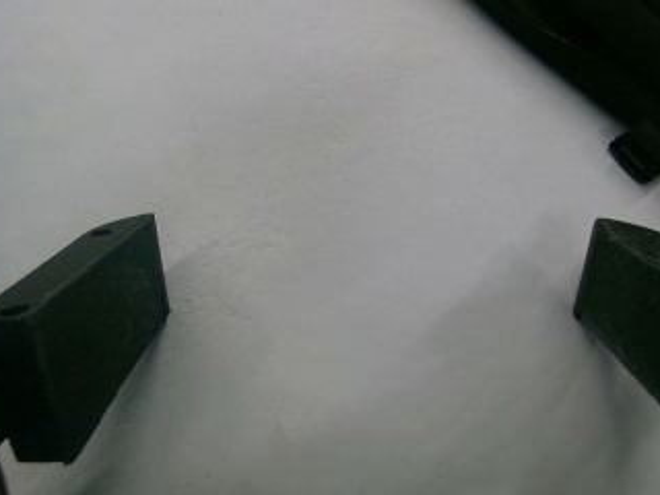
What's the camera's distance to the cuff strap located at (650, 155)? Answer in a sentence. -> The depth is 11.3 centimetres.
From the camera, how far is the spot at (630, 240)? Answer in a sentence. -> That's 7.6 centimetres.
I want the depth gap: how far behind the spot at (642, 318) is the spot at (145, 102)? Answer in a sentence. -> Depth difference is 5.1 centimetres.
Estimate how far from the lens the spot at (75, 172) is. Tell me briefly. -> Approximately 11.3 centimetres.
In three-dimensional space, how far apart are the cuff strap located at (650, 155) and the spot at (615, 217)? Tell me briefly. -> Close to 2.1 centimetres.
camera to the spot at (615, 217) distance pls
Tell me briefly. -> Depth: 11.0 centimetres.
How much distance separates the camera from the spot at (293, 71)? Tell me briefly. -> Roughly 12.8 centimetres.
